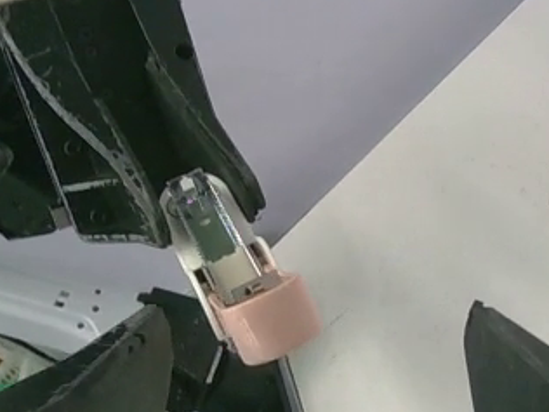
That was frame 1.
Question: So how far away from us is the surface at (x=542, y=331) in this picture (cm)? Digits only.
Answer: 44.3

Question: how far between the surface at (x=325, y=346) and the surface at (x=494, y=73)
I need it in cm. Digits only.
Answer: 33.3

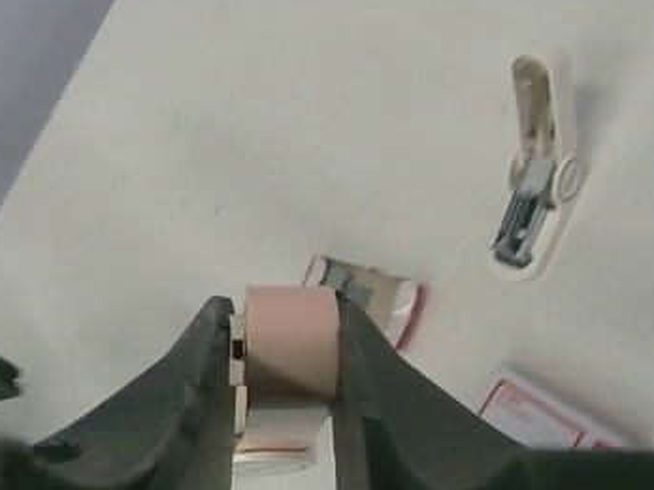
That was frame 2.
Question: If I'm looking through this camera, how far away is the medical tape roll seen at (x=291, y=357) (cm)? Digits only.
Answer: 12.6

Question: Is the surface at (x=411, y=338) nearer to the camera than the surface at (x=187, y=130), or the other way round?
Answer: surface at (x=411, y=338)

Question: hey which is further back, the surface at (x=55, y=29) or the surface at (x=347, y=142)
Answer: surface at (x=55, y=29)

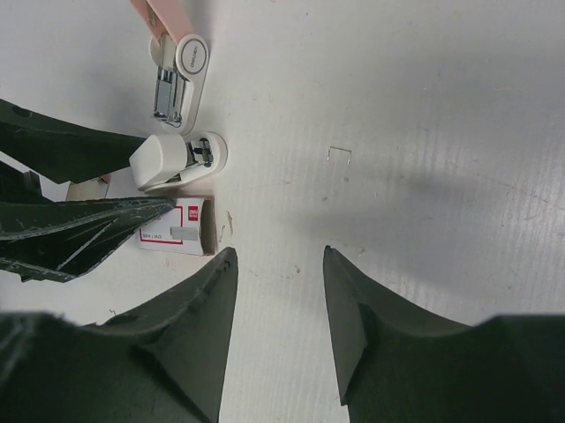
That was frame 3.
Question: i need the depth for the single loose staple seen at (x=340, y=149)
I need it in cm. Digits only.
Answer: 18.5

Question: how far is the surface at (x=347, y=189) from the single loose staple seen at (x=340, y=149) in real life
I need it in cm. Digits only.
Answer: 2.2

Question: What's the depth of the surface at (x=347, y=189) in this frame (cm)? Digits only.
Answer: 18.7

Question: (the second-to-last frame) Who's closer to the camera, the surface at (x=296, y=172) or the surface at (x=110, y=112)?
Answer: surface at (x=296, y=172)

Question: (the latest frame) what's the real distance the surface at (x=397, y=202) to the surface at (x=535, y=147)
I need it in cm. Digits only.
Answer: 6.1

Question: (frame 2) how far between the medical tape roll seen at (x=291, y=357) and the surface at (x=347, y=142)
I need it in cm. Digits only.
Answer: 33.8

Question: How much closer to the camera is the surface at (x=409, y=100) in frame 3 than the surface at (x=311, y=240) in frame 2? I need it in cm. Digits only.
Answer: 27.8

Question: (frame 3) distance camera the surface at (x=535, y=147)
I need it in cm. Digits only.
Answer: 14.3

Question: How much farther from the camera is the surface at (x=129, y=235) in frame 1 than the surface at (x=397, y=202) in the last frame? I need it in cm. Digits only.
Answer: 9.6

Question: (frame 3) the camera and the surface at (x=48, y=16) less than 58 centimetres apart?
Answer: yes

